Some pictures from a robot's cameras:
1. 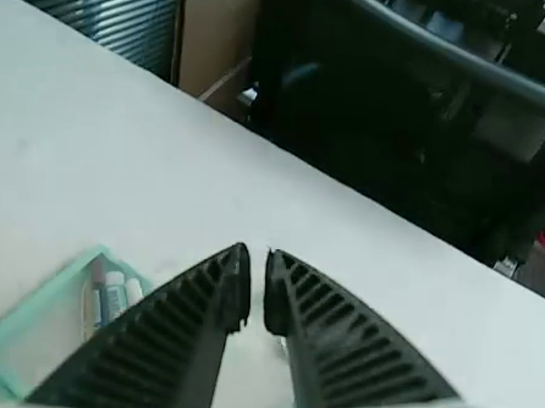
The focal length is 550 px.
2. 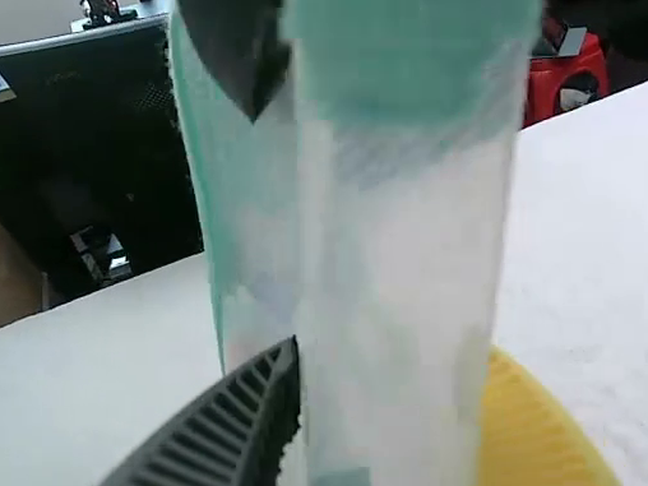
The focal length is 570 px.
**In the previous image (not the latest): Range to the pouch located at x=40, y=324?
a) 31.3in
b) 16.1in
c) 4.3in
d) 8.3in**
b)

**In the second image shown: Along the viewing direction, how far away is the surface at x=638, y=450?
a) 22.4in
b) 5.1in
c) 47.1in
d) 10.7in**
d)

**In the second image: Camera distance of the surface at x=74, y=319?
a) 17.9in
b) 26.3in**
a)

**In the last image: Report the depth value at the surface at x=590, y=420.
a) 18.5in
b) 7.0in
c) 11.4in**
c)

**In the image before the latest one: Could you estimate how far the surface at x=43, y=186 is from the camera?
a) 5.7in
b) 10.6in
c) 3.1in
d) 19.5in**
d)

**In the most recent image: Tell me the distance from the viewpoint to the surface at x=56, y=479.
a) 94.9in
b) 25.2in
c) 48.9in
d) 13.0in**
d)

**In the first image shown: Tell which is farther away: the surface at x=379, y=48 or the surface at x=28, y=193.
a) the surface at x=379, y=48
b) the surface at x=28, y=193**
a)

